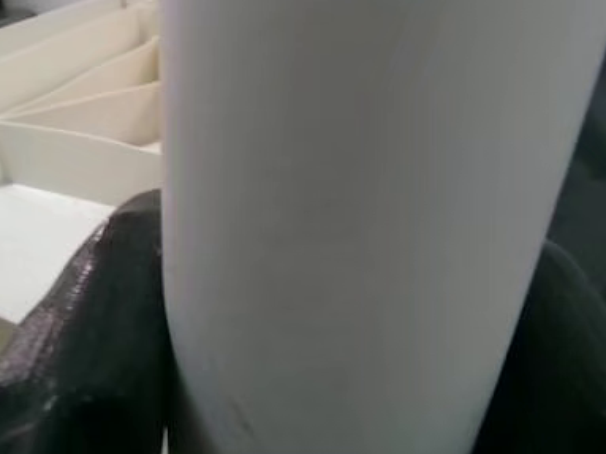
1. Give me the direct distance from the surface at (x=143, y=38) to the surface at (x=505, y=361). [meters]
0.541
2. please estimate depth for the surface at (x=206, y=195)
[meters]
0.054
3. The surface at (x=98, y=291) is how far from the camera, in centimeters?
6.0
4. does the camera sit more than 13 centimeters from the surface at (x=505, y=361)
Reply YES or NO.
NO
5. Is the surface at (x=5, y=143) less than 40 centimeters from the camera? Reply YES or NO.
YES
